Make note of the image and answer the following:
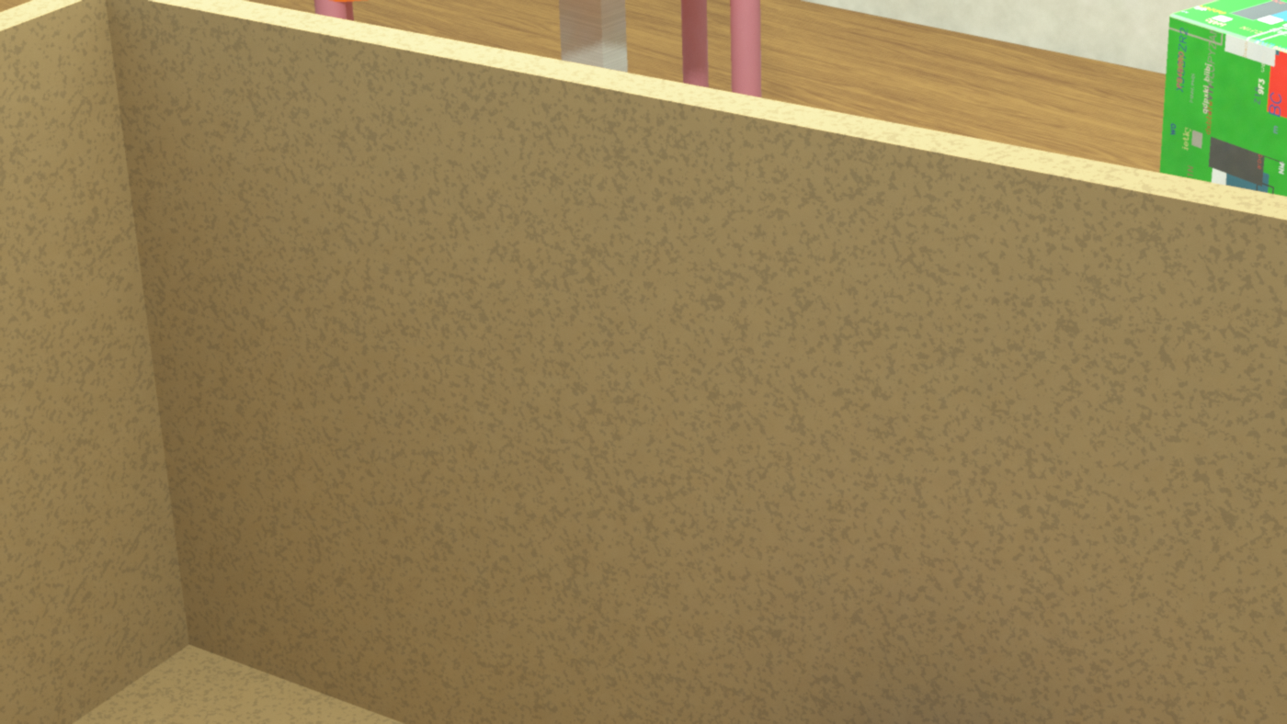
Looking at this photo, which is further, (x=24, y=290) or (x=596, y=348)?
(x=24, y=290)

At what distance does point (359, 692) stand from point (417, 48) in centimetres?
21.5

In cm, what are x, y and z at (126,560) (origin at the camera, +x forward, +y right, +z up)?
(76.3, -15.9, -6.1)

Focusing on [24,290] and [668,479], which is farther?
[24,290]

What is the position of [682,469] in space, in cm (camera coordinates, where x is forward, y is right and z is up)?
(65.1, 1.0, -2.8)

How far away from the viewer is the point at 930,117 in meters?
3.16

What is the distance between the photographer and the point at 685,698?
683 millimetres

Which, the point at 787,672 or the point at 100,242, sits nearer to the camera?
the point at 787,672

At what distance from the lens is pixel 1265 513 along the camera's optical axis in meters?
0.56

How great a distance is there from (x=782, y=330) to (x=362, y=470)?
0.16 meters

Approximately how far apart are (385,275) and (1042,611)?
0.20 meters

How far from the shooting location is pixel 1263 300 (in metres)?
0.54

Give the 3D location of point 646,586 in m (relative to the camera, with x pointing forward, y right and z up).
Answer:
(0.674, 0.001, -0.061)

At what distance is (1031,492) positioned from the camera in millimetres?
592

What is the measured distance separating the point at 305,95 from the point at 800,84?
2642 millimetres

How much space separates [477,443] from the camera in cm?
68.9

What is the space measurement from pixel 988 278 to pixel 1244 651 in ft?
0.34

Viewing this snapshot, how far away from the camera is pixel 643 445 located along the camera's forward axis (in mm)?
655

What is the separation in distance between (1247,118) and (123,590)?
1.433 feet

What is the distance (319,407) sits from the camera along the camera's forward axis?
0.72m

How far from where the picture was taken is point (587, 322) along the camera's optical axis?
0.65 meters
